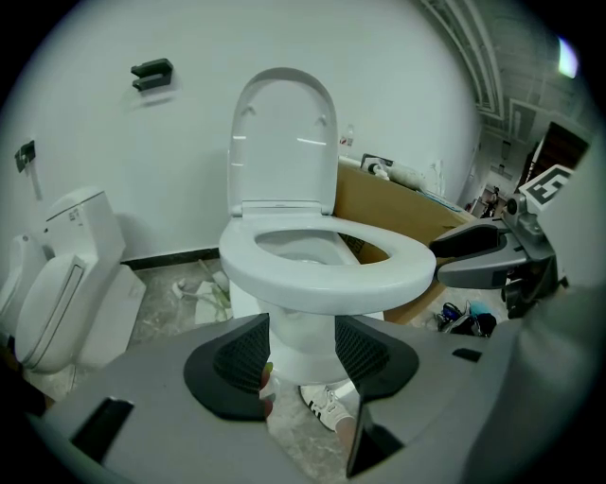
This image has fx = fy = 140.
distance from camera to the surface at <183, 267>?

Around 0.759 metres

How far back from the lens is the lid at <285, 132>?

Around 0.416 metres

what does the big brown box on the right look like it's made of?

it looks like cardboard.

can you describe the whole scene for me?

a white toilet with its lid up and seat down stands in front of a pale wall, with more white toilets off to the left. there's a big brown box to the right with some things on top, and dark-tipped gripper jaws show in the foreground. part of someone's foot in a white shoe with dark stripes is visible on the grey floor below.

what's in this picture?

it's a wide-angle view of a white toilet with its lid raised, seen from behind a grey gripper with black fingers.

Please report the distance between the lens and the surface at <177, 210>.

Around 0.608 metres

